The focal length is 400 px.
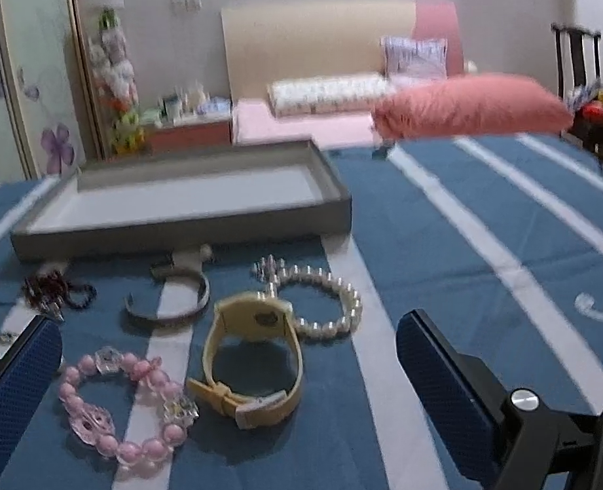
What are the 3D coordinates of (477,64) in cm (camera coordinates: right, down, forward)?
(123.9, -115.2, 235.2)

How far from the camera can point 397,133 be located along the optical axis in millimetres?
1474

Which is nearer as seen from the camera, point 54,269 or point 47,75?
point 54,269

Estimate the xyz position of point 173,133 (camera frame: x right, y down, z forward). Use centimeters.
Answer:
(-66.2, -58.3, 198.5)

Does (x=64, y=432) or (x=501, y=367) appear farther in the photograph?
(x=501, y=367)

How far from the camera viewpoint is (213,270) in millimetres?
320

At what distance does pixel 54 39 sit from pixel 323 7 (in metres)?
1.52

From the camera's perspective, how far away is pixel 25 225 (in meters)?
0.34

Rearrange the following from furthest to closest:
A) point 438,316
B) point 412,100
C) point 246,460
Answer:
point 412,100, point 438,316, point 246,460

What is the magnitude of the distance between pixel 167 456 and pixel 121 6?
2.34m

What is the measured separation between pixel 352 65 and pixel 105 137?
1.58m

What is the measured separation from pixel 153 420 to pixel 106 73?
7.234ft

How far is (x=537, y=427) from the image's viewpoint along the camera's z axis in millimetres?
63

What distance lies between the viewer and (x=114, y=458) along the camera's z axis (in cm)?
17.1

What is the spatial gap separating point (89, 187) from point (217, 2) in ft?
6.53

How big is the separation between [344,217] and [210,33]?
2.15 metres

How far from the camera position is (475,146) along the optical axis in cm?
56.1

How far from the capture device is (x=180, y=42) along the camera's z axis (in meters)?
2.05

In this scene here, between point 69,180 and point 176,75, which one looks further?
point 176,75

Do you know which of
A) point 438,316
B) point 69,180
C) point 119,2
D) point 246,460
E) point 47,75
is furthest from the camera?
point 119,2

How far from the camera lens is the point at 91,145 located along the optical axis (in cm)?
213.2

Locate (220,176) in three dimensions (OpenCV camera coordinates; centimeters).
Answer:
(-10.1, -8.6, 49.5)

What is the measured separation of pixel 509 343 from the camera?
0.23 meters
